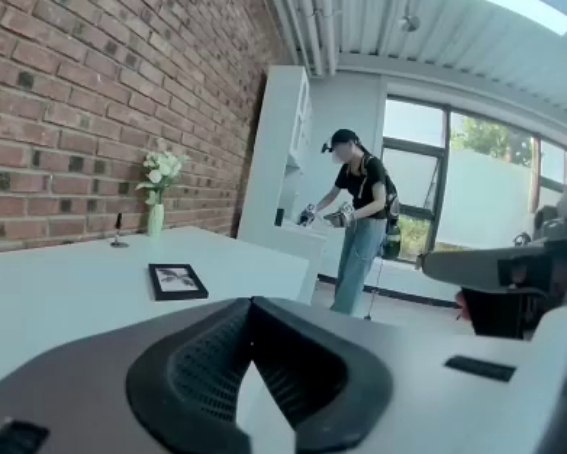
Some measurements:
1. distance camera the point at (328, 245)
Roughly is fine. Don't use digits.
Nine feet.
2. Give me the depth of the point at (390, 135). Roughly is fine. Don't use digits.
Nine feet.
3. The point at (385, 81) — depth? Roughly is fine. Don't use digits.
Seven feet.
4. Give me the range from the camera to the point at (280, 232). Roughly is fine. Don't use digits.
Five feet.
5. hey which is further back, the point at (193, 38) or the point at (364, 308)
The point at (364, 308).
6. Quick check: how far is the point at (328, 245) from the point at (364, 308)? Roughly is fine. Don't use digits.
Three feet.
